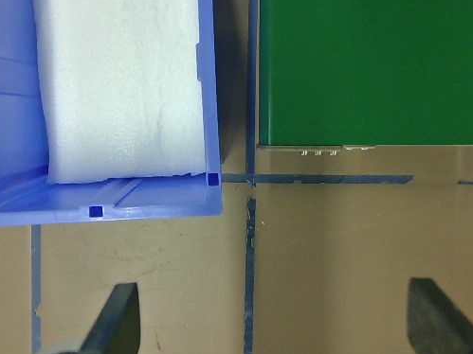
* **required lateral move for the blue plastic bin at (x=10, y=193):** left
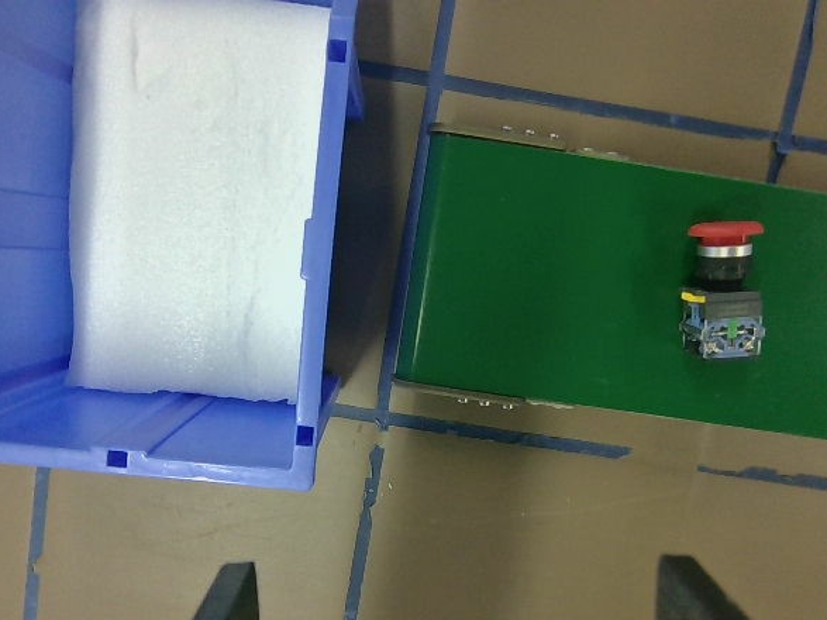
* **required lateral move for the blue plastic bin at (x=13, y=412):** left
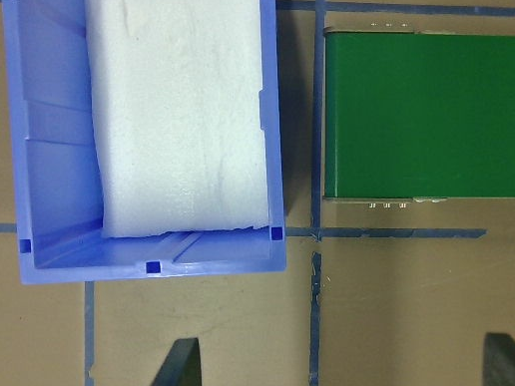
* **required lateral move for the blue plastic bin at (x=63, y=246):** left
